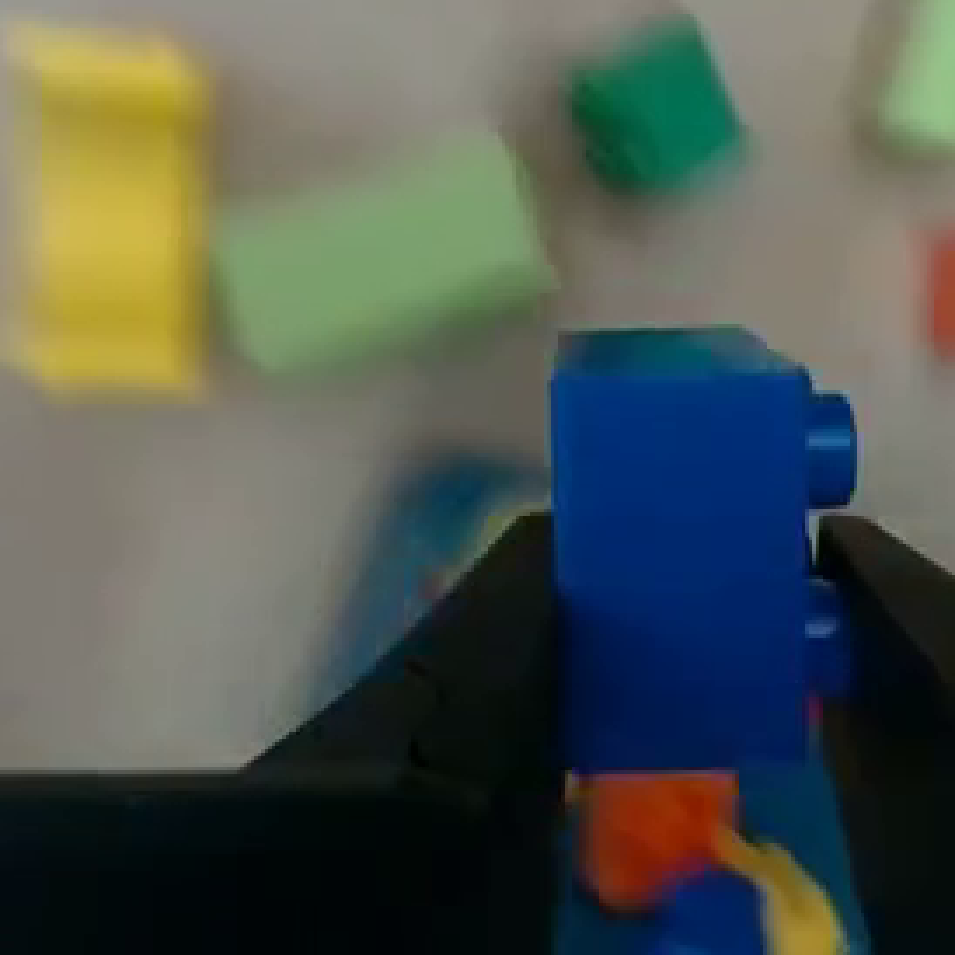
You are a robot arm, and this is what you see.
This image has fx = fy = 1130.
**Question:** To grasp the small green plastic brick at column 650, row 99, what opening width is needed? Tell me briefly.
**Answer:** Something like 1.3 in.

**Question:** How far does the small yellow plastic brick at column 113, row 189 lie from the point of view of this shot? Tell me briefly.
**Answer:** It's roughly 8.0 in from the lens.

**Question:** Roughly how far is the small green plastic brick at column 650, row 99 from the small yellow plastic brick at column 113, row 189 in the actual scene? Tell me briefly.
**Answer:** 4.1 in or so.

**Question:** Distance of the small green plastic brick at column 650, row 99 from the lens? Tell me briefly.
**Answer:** Approximately 8.9 in.

